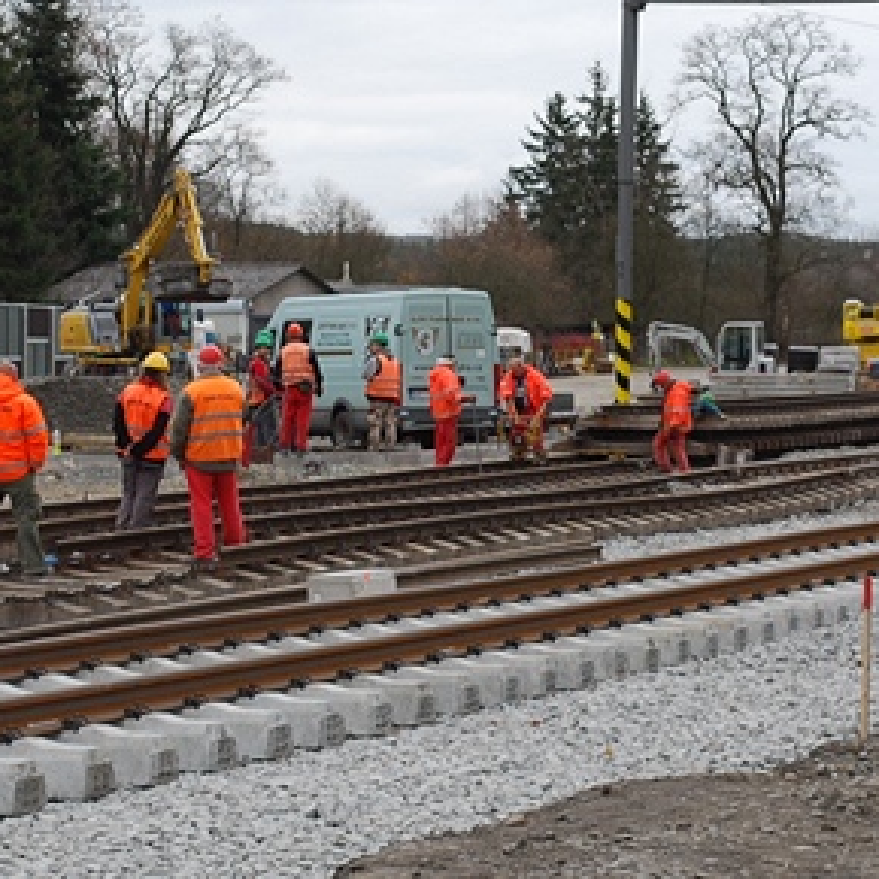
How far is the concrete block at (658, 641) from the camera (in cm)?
1321.1
